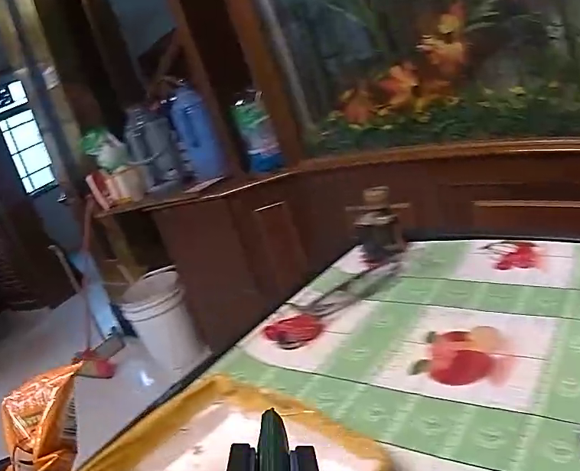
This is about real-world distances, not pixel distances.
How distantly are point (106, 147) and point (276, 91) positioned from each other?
86.8cm

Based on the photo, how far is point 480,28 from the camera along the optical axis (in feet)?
3.496

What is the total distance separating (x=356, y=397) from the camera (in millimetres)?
374

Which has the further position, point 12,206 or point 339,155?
point 12,206

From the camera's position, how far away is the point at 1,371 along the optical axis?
2.593m

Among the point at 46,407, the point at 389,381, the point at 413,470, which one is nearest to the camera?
the point at 46,407

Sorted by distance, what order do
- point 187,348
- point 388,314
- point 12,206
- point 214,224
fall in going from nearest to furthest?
1. point 388,314
2. point 214,224
3. point 187,348
4. point 12,206

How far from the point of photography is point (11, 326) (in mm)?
3425

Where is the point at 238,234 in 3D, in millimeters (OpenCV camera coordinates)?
(-169, -5, 1553)

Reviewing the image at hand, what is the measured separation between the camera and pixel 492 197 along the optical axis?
1.177 metres

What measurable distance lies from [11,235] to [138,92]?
1.965 m

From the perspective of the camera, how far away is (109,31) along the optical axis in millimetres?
2050

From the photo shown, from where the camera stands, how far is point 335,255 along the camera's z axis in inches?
25.90

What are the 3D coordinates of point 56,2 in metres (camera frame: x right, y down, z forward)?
(-1.047, -1.161, 1.835)

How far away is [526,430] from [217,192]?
135.1 cm

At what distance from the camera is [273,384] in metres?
0.426

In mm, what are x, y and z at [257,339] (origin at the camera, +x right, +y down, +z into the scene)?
(-35, 111, 496)

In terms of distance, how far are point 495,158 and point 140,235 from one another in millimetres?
1571

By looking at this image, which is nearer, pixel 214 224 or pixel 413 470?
pixel 413 470

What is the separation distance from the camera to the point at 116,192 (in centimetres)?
194.2

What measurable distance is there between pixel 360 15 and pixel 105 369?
187.3cm

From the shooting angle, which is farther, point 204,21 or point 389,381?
point 204,21

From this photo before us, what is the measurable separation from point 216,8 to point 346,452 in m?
1.625
